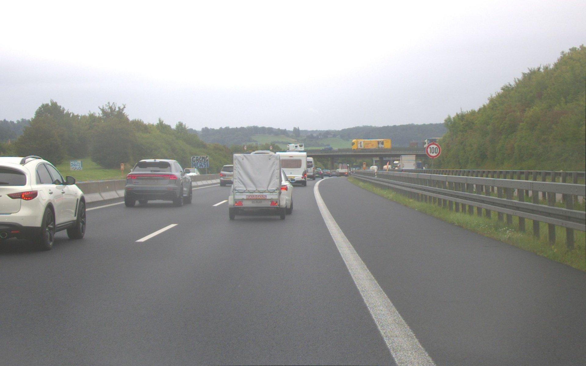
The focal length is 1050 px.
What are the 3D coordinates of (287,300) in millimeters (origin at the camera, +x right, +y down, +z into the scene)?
(-41, 1332, 11562)

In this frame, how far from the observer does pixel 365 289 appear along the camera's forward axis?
12.8 meters

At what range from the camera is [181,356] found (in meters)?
8.38

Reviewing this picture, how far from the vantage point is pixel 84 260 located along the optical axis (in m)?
16.6

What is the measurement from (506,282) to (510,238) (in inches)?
292

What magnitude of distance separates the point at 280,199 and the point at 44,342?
18.7m

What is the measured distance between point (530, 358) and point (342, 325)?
2.18 m

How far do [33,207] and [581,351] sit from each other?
10803 millimetres

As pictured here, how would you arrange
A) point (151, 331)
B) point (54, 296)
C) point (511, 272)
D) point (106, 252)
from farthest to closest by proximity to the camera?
1. point (106, 252)
2. point (511, 272)
3. point (54, 296)
4. point (151, 331)

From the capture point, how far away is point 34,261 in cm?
1687

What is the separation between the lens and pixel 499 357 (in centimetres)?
837

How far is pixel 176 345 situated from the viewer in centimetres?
884

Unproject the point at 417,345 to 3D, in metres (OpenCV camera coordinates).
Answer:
(1.08, 1.40, 8.88)

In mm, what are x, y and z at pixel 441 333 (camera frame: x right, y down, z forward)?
(1365, 1392, 9486)

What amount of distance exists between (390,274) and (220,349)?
612cm

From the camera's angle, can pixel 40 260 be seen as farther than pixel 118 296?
Yes

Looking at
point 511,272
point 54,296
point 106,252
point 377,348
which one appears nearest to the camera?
point 377,348

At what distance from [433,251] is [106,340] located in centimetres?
1007

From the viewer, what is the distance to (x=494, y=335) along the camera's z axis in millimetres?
9329

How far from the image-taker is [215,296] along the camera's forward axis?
12.0 metres

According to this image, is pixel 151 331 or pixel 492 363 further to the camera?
pixel 151 331

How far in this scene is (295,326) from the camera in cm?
987
